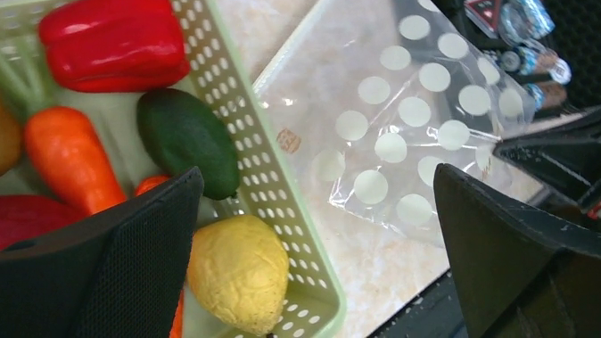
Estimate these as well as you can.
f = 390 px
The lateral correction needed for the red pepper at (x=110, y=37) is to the left.
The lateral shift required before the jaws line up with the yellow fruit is five centimetres left.
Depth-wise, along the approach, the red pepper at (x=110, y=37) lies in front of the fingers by twelve centimetres.
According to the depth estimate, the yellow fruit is twenty-six centimetres from the camera.
